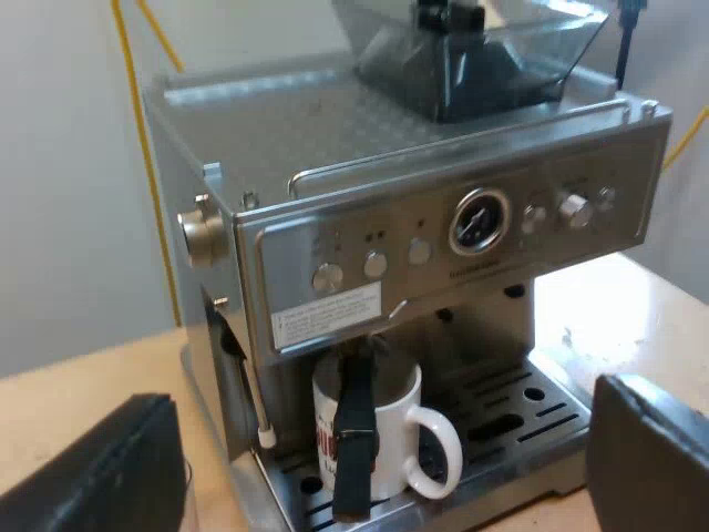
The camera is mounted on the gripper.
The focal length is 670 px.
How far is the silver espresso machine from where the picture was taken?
0.375 metres
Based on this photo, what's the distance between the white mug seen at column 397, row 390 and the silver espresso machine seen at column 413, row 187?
0.172 metres
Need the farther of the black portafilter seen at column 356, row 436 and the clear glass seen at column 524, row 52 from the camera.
The clear glass
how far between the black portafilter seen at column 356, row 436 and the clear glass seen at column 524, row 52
0.271 metres
